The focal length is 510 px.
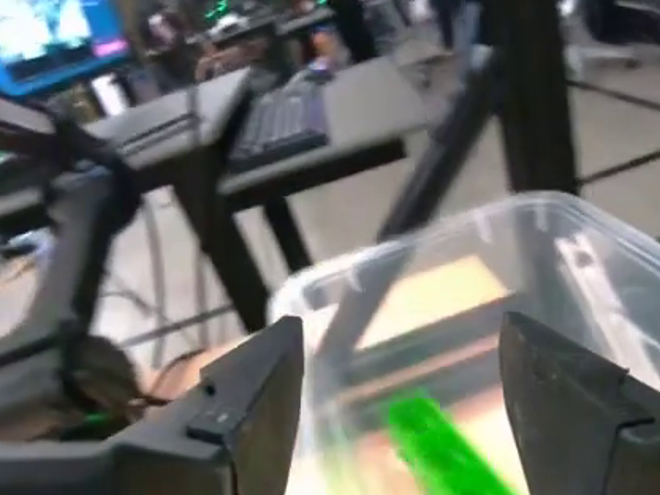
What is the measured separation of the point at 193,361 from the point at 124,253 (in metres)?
2.760

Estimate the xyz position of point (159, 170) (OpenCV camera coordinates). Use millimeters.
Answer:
(-260, -118, 790)

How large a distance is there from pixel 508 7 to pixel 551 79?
0.159 ft

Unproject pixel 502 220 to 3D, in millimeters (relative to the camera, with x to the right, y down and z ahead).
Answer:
(107, -17, 315)

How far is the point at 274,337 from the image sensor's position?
9.3 centimetres

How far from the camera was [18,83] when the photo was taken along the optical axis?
86.4 cm

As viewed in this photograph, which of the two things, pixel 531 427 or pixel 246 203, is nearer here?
pixel 531 427

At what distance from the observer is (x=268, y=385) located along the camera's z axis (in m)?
0.077

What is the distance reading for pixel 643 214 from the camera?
5.808 ft

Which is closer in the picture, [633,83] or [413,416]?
[413,416]

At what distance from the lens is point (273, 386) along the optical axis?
0.079 meters

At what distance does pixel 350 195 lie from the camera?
266.8cm

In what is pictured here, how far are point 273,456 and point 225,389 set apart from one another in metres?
0.014

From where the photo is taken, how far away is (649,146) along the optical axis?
7.138 feet

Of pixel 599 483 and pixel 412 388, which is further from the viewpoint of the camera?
pixel 412 388

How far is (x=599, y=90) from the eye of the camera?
9.520ft

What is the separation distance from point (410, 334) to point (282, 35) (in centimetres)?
328.6

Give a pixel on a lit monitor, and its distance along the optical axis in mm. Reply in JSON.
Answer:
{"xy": [32, 26], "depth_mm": 918}
